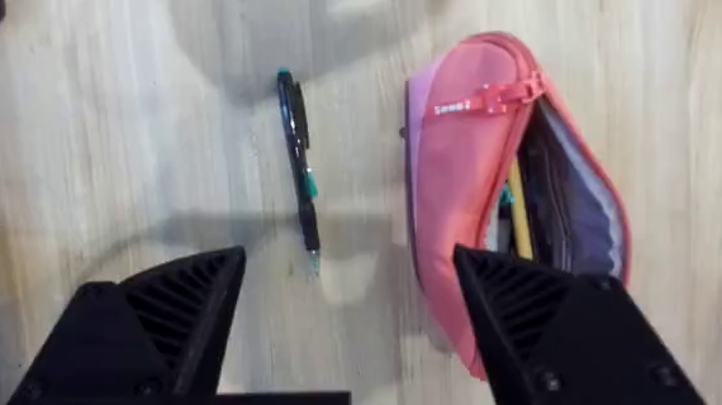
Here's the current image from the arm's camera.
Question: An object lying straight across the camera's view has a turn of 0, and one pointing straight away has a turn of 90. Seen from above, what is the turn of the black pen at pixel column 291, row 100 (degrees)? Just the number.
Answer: 81

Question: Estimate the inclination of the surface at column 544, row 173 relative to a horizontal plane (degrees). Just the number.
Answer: 83

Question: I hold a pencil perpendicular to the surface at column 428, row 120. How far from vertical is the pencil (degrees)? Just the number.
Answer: 74

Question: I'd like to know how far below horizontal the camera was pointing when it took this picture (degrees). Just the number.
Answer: 77

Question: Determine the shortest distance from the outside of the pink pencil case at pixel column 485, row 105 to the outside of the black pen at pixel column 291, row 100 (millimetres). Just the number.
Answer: 65

